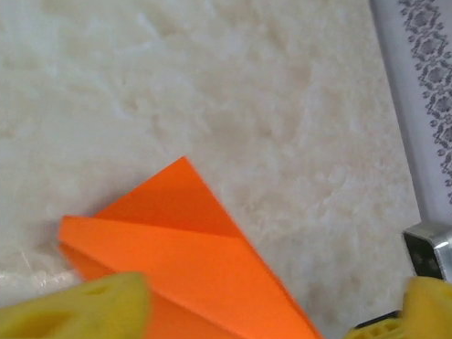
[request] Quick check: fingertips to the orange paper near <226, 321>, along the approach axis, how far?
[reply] Roughly 7.1 centimetres
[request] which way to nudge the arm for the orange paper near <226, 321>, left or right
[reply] Left
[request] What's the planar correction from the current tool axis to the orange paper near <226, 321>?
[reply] Left 2.7 centimetres / down 9.5 centimetres
